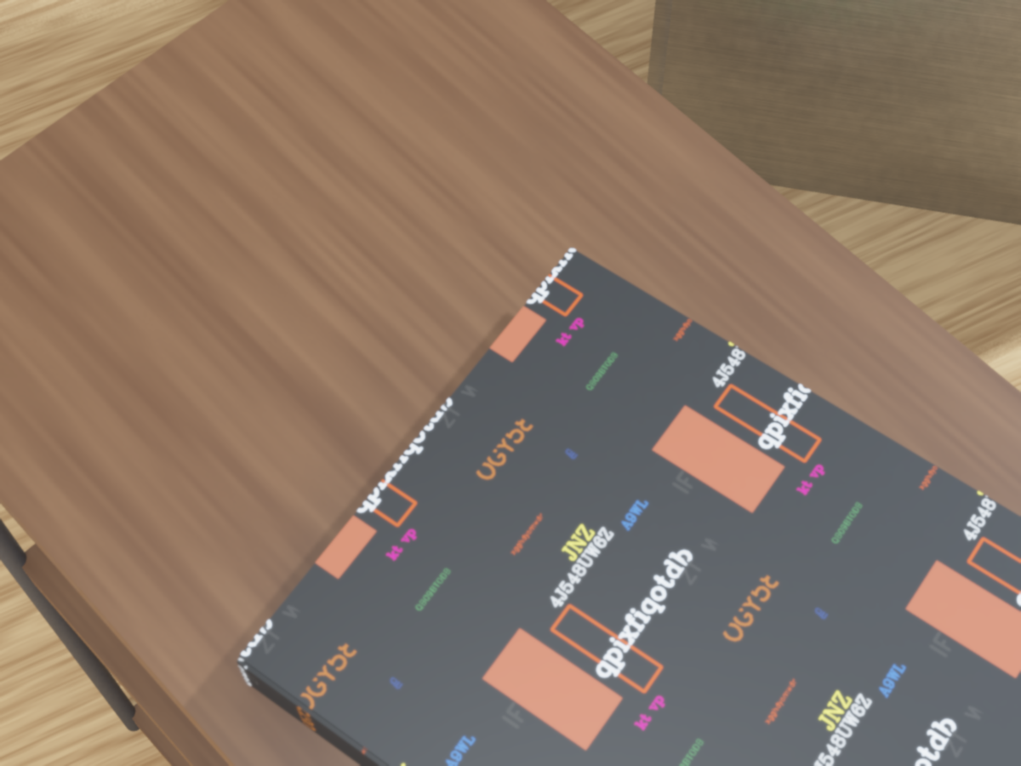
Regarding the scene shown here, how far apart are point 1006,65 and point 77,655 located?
486mm

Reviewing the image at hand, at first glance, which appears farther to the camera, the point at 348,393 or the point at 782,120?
the point at 782,120

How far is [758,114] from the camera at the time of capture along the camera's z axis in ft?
2.811

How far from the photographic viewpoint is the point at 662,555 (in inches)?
14.90

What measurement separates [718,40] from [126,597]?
0.506 m

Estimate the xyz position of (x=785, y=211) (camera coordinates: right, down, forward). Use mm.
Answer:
(70, -44, 438)

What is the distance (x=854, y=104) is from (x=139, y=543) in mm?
534

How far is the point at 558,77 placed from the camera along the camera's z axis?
1.503 feet

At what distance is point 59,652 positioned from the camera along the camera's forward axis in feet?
2.606

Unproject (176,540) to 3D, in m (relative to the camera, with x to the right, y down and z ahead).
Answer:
(-0.078, 0.037, 0.399)

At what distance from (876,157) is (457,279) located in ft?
1.607

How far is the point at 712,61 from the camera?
827mm

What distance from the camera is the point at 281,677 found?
366mm

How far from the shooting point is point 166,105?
455 mm

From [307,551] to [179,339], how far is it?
66mm

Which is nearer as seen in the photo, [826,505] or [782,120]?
[826,505]

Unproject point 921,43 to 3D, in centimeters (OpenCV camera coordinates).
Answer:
(18.8, -15.6, 78.7)

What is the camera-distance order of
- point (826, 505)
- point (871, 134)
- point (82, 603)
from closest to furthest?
point (826, 505) → point (82, 603) → point (871, 134)

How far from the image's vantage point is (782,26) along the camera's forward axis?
79.5cm

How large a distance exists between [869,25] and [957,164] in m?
0.113

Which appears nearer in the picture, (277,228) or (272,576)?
(272,576)

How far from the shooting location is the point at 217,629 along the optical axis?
38.9cm

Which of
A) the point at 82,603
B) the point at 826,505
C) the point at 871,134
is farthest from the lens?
the point at 871,134
